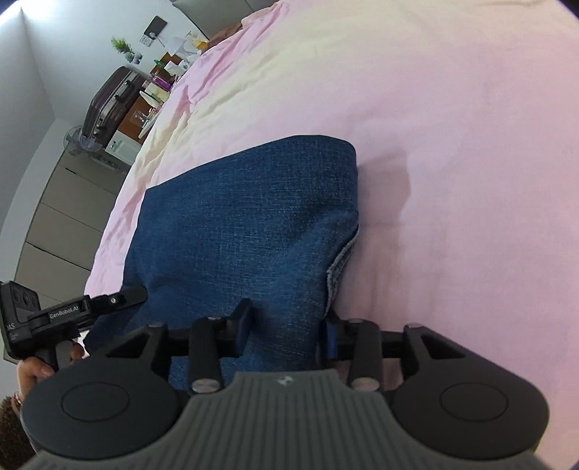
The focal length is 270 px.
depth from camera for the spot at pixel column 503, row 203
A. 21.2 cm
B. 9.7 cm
B
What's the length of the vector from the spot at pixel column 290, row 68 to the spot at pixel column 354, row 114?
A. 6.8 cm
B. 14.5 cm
B
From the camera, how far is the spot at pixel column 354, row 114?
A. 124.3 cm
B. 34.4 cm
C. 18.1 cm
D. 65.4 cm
C
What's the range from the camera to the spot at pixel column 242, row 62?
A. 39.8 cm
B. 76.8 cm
A
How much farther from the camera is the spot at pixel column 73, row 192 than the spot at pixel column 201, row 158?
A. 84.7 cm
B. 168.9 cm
B
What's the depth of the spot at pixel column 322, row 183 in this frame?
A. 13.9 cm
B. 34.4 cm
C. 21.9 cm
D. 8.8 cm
A
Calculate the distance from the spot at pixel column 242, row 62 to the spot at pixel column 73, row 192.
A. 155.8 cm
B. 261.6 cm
B
